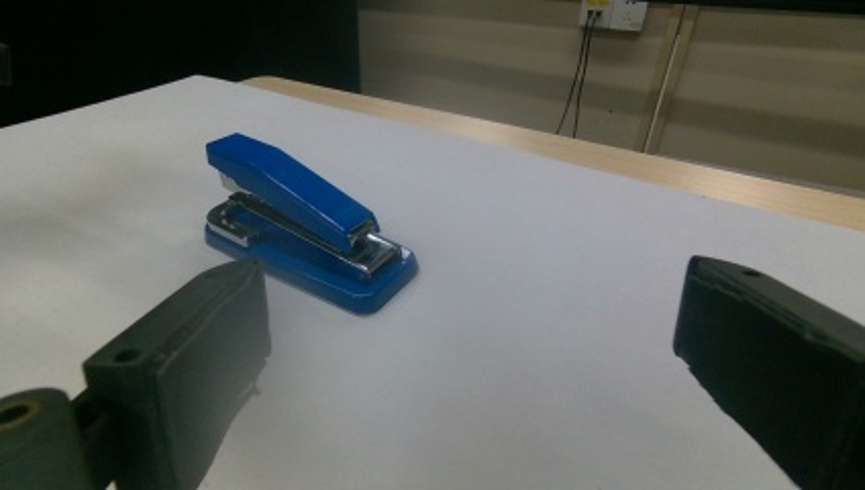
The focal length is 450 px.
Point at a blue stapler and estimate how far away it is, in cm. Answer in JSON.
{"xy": [290, 219], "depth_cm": 24.4}
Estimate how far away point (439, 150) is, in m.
0.377
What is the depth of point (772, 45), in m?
1.110
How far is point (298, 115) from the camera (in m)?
0.451
